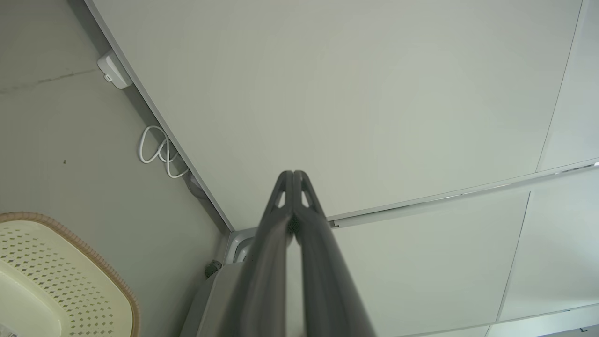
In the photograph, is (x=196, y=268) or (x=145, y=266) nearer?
(x=145, y=266)

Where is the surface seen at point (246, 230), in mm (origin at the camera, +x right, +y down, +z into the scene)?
(-227, 296, 983)

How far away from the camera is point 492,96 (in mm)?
668

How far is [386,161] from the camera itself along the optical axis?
0.794 m

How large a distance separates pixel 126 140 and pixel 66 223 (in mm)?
278

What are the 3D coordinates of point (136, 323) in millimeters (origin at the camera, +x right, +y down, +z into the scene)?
(-290, 288, 387)

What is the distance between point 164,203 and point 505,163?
1182 mm

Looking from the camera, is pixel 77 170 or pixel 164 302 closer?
pixel 77 170

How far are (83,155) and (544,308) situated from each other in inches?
89.21

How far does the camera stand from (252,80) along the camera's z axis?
0.653m

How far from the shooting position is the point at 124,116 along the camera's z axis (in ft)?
2.201

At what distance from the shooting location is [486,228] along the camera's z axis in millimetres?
946

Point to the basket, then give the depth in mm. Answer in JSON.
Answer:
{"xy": [56, 281], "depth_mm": 363}

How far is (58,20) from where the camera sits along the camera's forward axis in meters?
0.525

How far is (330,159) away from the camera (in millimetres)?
793

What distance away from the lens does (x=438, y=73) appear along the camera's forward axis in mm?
638

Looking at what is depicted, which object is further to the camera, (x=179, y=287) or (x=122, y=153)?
(x=179, y=287)
